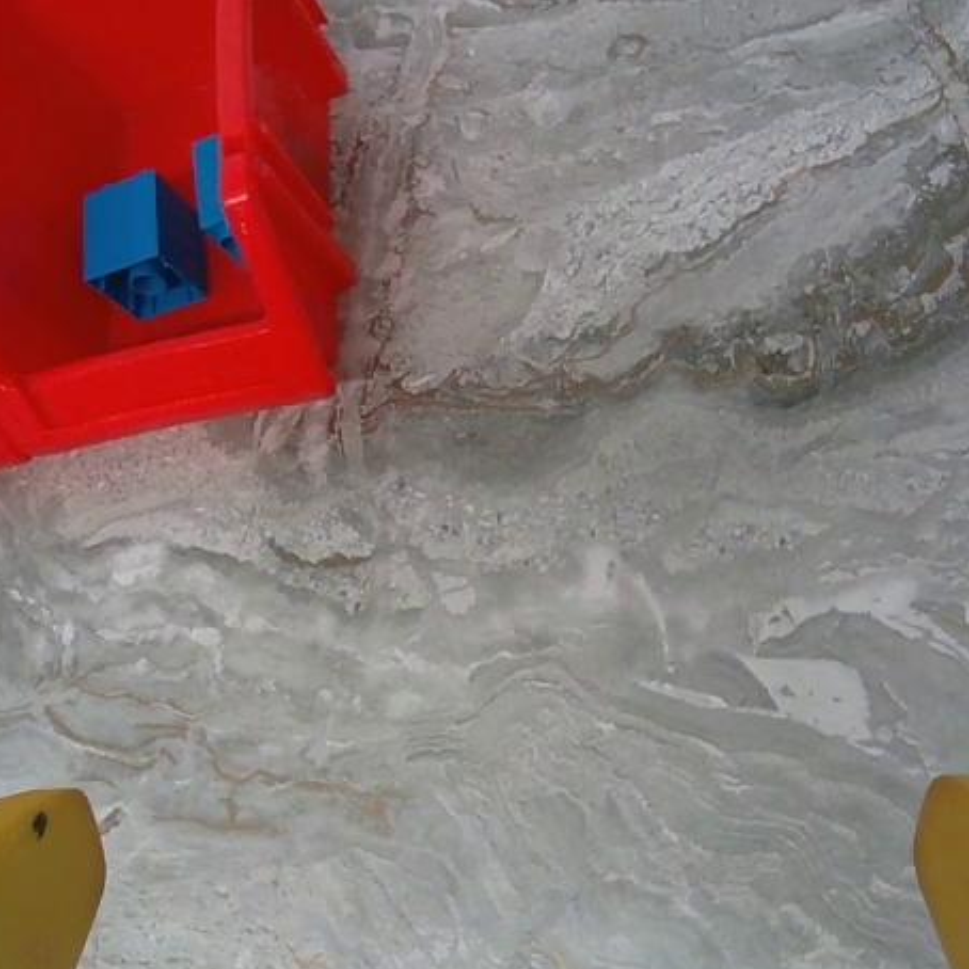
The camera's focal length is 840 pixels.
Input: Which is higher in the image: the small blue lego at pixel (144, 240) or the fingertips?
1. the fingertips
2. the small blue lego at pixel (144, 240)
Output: 2.
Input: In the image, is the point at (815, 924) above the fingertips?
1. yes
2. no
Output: 2.
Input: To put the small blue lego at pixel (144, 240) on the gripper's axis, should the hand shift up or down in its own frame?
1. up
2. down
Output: 1.
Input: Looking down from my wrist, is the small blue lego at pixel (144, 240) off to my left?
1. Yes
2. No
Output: 1.
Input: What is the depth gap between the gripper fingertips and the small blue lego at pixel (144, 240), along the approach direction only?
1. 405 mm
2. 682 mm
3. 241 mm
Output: 3.
